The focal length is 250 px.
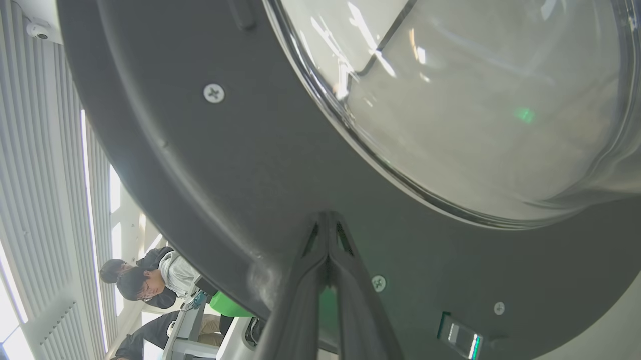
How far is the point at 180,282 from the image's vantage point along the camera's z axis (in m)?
1.263

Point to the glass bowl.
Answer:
(475,100)

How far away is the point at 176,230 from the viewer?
9.0 centimetres

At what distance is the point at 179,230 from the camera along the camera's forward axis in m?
0.090
